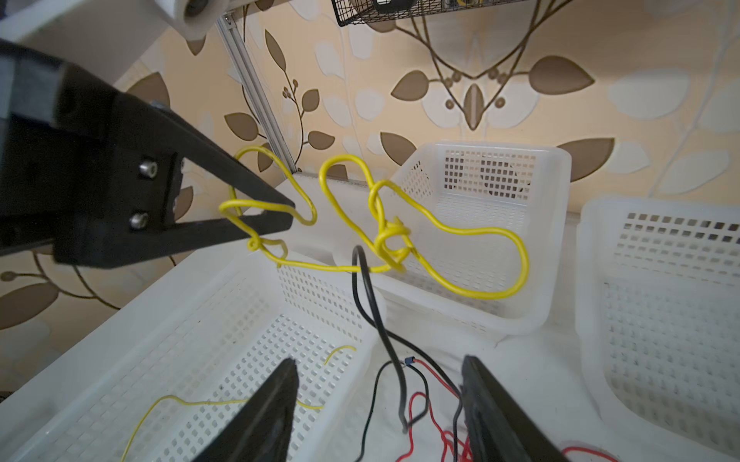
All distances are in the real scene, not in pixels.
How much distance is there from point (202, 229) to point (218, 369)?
0.346 metres

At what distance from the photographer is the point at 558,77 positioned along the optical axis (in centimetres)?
38.8

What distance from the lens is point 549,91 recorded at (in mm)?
403

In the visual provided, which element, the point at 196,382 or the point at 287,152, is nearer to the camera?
the point at 196,382

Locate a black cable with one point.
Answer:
(372, 305)

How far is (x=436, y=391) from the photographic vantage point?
306mm

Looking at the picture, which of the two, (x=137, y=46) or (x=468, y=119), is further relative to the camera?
(x=468, y=119)

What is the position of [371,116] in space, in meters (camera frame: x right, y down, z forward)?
(-0.017, -0.232, 0.596)

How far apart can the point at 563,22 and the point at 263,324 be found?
1.972ft

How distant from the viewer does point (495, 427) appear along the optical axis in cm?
6.8

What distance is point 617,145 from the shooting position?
15.68 inches

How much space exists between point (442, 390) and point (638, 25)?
1.583ft

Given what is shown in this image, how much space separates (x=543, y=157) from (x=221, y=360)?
0.591 meters

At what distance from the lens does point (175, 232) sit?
0.382 feet

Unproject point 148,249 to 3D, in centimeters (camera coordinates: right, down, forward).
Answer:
(-10.0, 1.0, 11.2)

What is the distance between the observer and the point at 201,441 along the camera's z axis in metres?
0.313

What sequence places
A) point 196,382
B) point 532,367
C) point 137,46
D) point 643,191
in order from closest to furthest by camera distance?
point 137,46 < point 532,367 < point 196,382 < point 643,191

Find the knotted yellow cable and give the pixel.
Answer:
(393, 236)

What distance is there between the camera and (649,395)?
0.851ft
